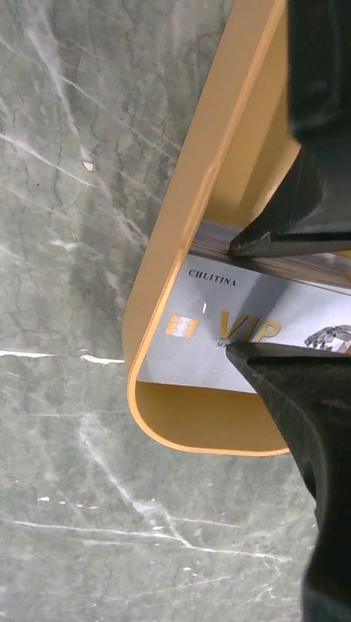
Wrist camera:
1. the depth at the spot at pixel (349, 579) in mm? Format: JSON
{"estimate_mm": 36}
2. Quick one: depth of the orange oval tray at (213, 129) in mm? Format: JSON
{"estimate_mm": 103}
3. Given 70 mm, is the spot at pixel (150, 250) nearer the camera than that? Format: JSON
{"estimate": false}
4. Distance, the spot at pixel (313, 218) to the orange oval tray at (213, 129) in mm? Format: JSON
{"estimate_mm": 52}
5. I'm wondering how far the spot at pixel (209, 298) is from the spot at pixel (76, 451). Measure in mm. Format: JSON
{"estimate_mm": 125}
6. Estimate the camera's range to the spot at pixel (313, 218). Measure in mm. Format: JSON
{"estimate_mm": 66}
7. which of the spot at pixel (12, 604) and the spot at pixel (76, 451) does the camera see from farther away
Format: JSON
{"estimate": "spot at pixel (12, 604)"}
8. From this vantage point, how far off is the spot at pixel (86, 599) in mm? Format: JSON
{"estimate_mm": 300}
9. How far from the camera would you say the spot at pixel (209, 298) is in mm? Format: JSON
{"estimate_mm": 137}
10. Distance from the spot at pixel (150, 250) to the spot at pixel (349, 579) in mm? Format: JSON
{"estimate_mm": 115}
